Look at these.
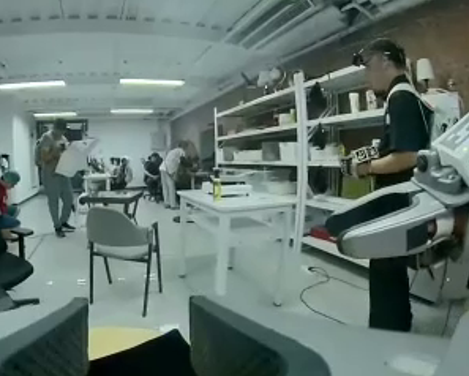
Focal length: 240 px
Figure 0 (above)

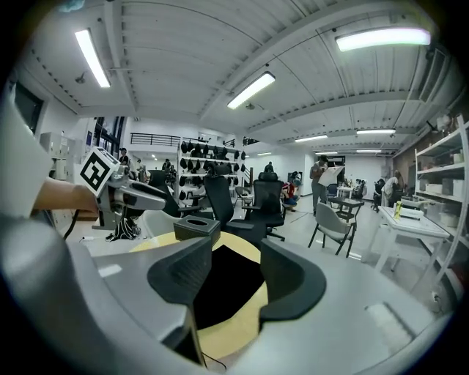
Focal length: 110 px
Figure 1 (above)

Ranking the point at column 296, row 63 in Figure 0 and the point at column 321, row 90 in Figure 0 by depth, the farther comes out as the point at column 296, row 63 in Figure 0.
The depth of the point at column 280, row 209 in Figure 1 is 1.75m.
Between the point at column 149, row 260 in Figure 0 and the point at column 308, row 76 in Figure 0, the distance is 3.06m.
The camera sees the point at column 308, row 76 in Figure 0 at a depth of 3.23m.
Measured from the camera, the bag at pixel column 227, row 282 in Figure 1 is 0.29m away.
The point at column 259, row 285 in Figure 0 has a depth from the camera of 2.10m.
